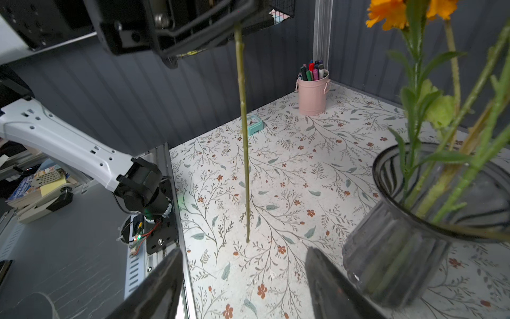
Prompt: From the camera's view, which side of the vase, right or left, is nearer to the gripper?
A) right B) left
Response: B

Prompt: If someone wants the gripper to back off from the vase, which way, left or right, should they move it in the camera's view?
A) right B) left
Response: B

